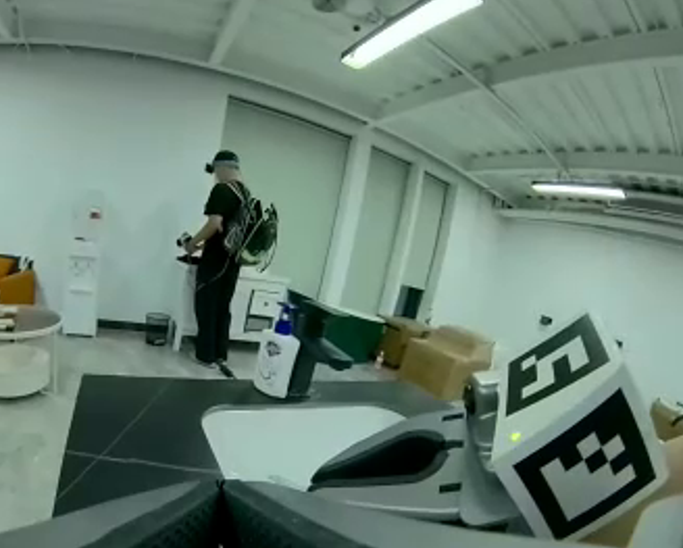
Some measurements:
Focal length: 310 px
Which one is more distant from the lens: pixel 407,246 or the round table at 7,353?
Pixel 407,246

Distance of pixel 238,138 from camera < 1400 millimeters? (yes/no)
No

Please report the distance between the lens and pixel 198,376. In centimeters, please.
214.1 centimeters

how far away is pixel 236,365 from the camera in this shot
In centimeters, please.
260.5 centimeters

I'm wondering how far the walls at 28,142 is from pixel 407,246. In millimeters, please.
4735 millimeters

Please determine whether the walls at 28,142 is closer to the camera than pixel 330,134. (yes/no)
Yes

